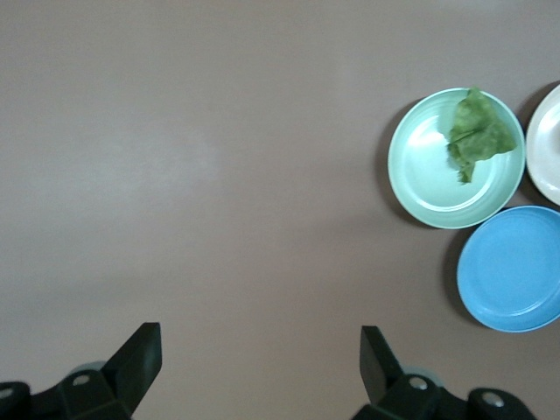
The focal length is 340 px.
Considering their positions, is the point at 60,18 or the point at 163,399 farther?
the point at 163,399

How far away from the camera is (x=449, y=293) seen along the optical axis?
53.5 centimetres

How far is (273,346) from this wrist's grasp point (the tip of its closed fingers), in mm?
403

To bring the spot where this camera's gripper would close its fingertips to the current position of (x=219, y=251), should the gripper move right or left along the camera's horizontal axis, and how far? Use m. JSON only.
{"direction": "left", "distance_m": 0.086}

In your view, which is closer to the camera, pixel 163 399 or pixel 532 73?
pixel 532 73

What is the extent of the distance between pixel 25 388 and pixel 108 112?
0.46 m

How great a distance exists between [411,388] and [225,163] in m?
0.43

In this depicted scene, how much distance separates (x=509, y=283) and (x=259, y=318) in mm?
397

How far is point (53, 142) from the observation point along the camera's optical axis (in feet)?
1.59

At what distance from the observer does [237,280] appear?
1.711 feet

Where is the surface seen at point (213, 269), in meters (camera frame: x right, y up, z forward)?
(-0.106, -0.086, 0.518)

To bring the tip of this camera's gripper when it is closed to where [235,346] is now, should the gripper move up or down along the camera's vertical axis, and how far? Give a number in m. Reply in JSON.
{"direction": "down", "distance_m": 0.149}

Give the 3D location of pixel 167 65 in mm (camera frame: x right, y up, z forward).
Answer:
(-163, 210, 476)

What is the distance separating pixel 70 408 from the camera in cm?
9.4

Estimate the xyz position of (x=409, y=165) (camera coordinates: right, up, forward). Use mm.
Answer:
(186, 70, 495)

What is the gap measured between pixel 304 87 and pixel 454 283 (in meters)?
0.38

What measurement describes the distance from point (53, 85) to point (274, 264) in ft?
1.34

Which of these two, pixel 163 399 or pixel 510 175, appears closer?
pixel 510 175

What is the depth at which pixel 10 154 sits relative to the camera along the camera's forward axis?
486 millimetres

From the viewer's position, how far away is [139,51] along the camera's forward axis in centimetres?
47.2

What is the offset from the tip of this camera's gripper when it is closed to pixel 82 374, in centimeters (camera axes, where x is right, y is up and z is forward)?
(-5.4, 1.0, -5.6)

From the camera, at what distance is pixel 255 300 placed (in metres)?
0.53

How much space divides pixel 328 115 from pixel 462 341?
42.1 cm

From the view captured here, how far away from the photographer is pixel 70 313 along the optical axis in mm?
522

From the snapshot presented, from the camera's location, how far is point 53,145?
0.49 m
